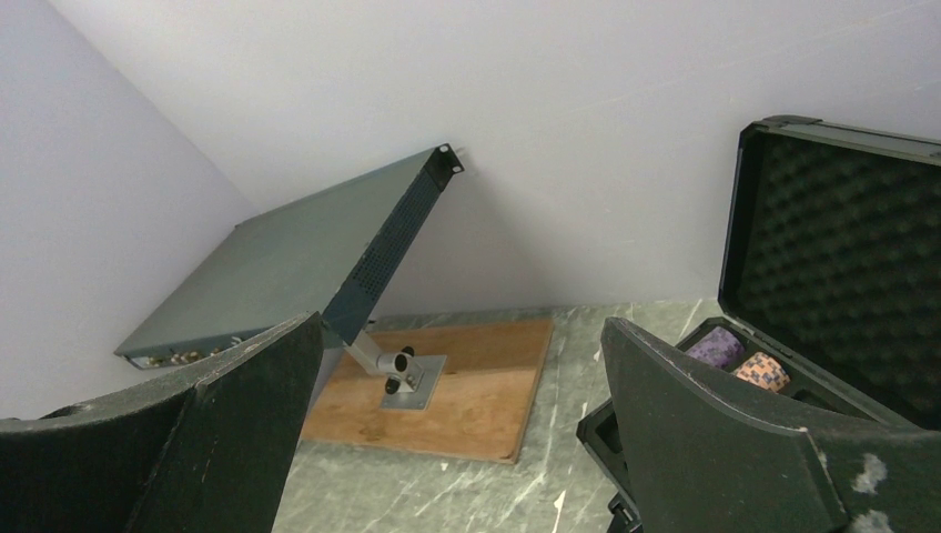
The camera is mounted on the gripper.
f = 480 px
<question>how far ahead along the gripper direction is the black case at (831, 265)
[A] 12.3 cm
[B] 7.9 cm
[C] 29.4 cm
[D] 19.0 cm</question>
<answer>[D] 19.0 cm</answer>
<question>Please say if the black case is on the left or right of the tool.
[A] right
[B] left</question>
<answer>[A] right</answer>
